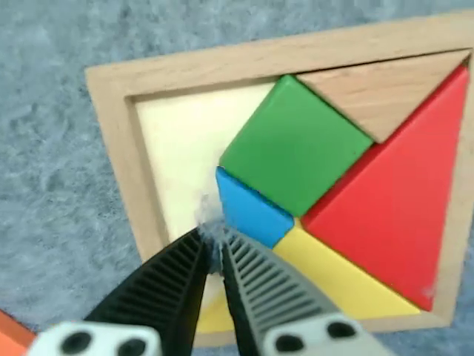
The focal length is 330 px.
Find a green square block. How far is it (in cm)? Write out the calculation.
Location: (296, 144)
Edge pixels: (260, 193), (330, 106)
Span in pixels = √((330 − 260)² + (193 − 106)²) = 112 px
Actual span ≈ 3.5 cm
Distance from the camera = focal length × actual span / span in pixels = 330 × 3.5 / 112 = 10.3 cm
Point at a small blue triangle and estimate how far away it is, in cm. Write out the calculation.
Location: (249, 211)
Edge pixels: (220, 192), (283, 235)
Span in pixels = √((283 − 220)² + (235 − 192)²) = 76 px
Actual span ≈ 2.7 cm
Distance from the camera = focal length × actual span / span in pixels = 330 × 2.7 / 76 = 11.7 cm
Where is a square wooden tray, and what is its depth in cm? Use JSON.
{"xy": [112, 133], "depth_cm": 10.6}
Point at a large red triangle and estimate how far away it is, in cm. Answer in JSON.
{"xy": [392, 201], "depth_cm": 11.2}
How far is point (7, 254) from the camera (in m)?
0.138
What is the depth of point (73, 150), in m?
0.118
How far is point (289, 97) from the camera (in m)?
0.099
